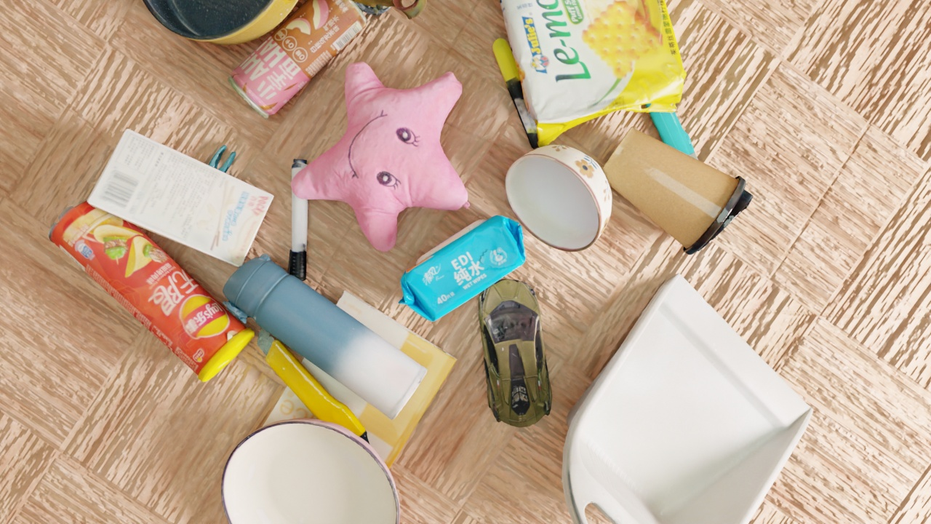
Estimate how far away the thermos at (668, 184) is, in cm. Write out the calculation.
Edges: (624, 136), (726, 224)
True size across the line of sight ≈ 13.9 cm
Apparent size = sqrt((726 - 624)^2 + (224 - 136)^2) = 135 px
Focal length ≈ 670 px
Depth = focal length * true size / apparent size = 670 * 13.9 / 135 = 69.0 cm
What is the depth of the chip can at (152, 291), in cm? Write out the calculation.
Edges: (68, 207), (231, 360)
True size across the line of sight ≈ 23.2 cm
Apparent size = sqrt((231 - 68)^2 + (360 - 207)^2) = 224 px
Depth = focal length * true size / apparent size = 670 * 23.2 / 224 = 69.4 cm
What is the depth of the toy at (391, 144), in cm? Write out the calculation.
Edges: (373, 71), (373, 247)
True size across the line of sight ≈ 18.0 cm
Apparent size = 247 - 71 = 176 px
Depth = focal length * true size / apparent size = 670 * 18.0 / 176 = 68.5 cm
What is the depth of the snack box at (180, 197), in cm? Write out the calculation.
Edges: (105, 166), (256, 235)
True size across the line of sight ≈ 17.0 cm
Apparent size = sqrt((256 - 105)^2 + (235 - 166)^2) = 166 px
Depth = focal length * true size / apparent size = 670 * 17.0 / 166 = 68.6 cm
